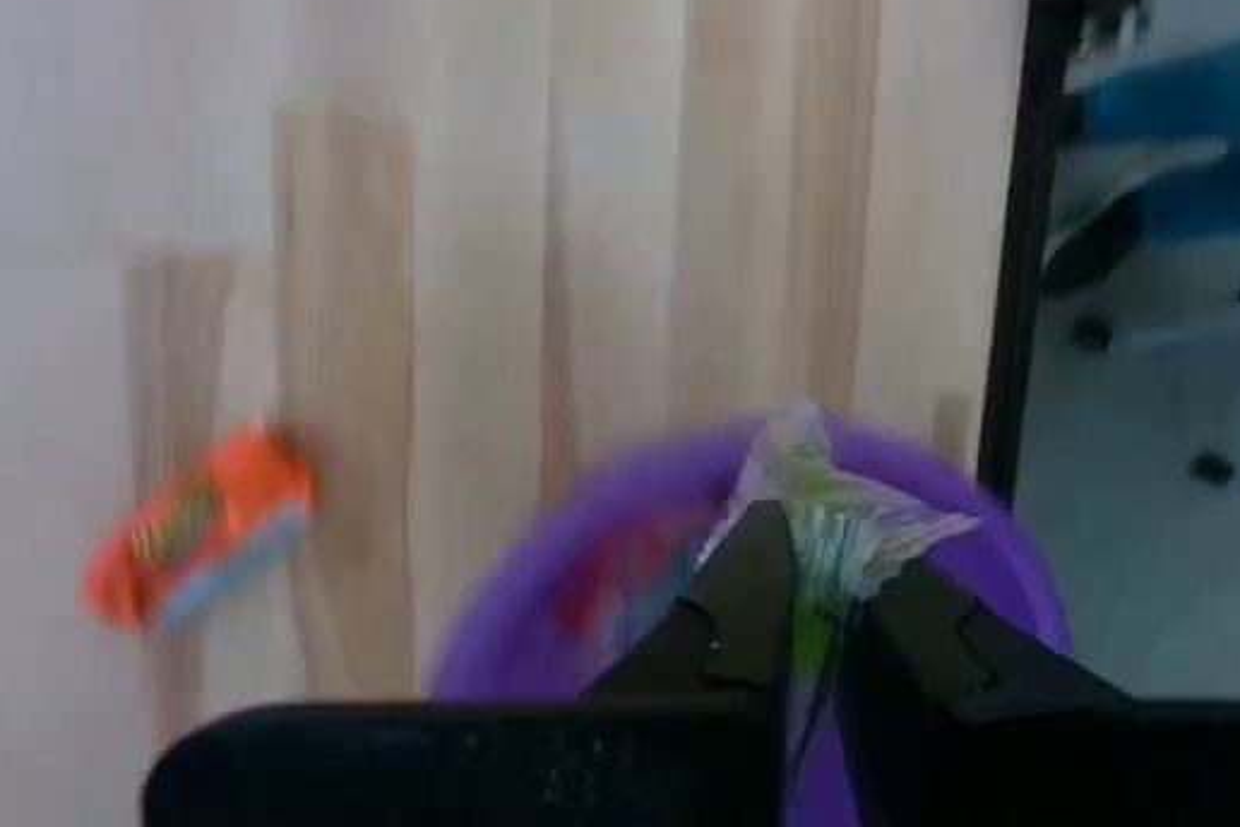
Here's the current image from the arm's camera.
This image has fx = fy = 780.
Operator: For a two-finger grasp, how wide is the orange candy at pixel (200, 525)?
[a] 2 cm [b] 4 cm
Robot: [b]
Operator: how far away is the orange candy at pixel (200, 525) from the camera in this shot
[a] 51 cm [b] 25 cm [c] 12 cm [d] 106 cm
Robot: [b]
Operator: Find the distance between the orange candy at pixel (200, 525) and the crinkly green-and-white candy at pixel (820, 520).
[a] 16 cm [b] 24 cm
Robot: [b]
